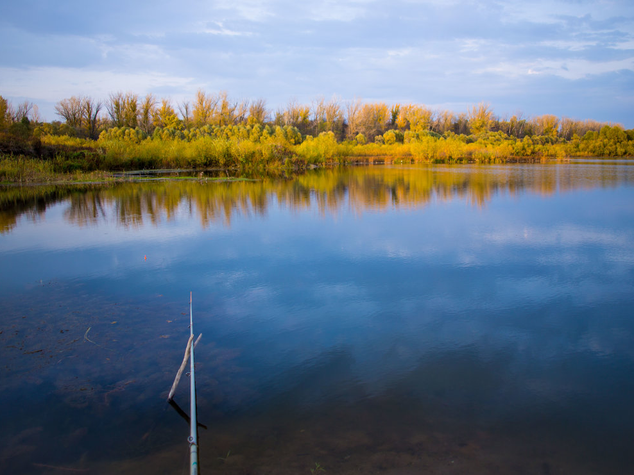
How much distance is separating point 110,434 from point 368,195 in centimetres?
1002

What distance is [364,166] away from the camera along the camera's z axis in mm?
28559

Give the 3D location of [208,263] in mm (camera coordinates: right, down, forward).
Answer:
(-1283, 302, 5490)

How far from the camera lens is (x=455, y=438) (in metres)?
2.28

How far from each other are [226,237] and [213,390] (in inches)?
169

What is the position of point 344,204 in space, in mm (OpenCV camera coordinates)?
(613, -749, 10318)

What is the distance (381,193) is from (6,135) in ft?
51.7

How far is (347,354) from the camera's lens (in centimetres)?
314

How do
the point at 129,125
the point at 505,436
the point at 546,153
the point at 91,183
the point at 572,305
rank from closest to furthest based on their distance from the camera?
1. the point at 505,436
2. the point at 572,305
3. the point at 91,183
4. the point at 546,153
5. the point at 129,125

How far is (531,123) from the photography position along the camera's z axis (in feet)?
218

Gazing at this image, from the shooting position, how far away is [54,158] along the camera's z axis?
19.3 m

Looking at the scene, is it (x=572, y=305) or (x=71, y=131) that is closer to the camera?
(x=572, y=305)

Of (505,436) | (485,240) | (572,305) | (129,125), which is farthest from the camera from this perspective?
(129,125)

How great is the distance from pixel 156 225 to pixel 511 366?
638cm

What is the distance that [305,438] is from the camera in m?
2.32

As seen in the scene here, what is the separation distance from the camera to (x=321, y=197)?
1180 cm

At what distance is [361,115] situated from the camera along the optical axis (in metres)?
58.4

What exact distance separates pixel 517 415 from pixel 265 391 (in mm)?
1407

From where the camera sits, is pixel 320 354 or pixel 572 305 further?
pixel 572 305

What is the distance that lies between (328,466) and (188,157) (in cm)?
2279

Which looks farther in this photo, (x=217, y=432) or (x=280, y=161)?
(x=280, y=161)

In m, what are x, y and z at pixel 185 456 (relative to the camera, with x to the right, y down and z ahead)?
(-0.63, 1.06, 2.25)

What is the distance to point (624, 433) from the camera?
2304mm
